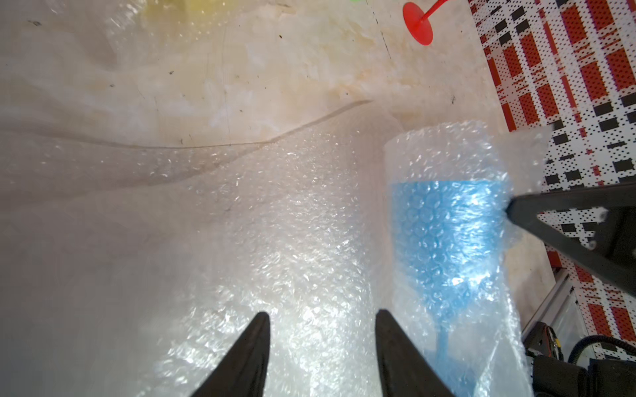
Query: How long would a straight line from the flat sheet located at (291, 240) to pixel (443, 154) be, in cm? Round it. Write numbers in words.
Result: fourteen centimetres
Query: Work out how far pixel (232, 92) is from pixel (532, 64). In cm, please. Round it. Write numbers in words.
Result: sixty-seven centimetres
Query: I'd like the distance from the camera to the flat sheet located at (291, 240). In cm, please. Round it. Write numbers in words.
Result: twenty centimetres
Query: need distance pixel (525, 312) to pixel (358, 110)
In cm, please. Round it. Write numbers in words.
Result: forty-five centimetres
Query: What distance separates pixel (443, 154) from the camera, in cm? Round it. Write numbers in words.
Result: sixteen centimetres
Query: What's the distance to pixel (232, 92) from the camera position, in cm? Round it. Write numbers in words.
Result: twenty-one centimetres
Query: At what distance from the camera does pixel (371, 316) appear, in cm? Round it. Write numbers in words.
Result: twenty-three centimetres
